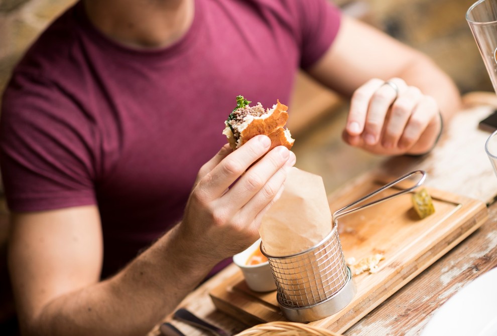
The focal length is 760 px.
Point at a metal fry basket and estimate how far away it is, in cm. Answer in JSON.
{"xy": [322, 268], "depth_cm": 79.7}
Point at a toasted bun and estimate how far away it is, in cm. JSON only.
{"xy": [263, 127], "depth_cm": 81.5}
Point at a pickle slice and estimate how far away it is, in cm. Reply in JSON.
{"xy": [422, 203], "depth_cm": 93.0}
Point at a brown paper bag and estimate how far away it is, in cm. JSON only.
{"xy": [301, 236], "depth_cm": 78.8}
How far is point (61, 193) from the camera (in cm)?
107.0
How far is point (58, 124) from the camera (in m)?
1.097
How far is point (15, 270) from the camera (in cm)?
104.7
